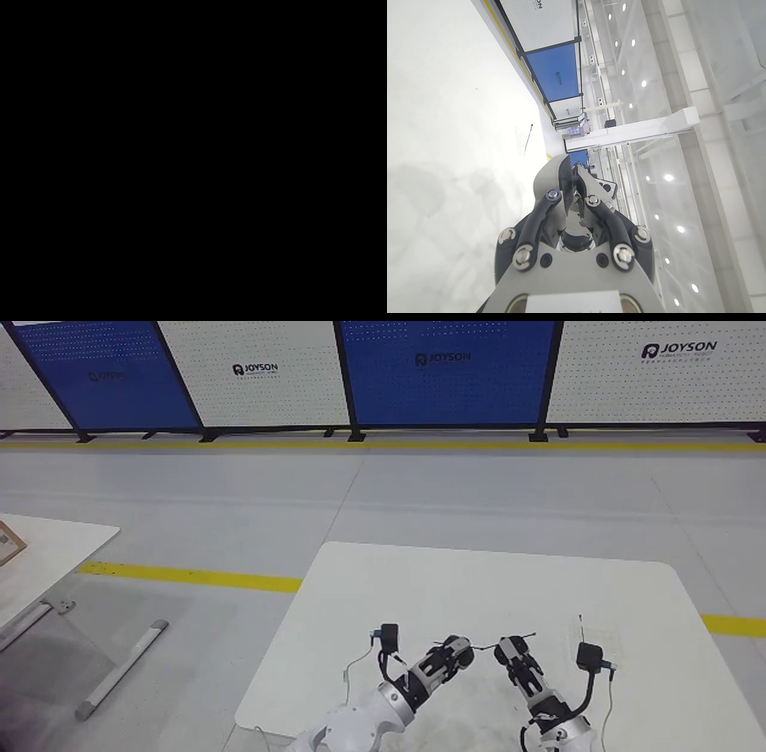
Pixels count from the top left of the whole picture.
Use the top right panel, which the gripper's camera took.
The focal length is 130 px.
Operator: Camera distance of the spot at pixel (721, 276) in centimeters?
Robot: 254.8 cm
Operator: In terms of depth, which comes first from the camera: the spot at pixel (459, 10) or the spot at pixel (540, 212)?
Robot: the spot at pixel (540, 212)
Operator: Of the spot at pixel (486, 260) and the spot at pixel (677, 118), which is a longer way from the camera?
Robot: the spot at pixel (677, 118)
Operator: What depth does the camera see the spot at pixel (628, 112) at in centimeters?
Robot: 437.2 cm
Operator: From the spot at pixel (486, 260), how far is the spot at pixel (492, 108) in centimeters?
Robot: 29.2 cm
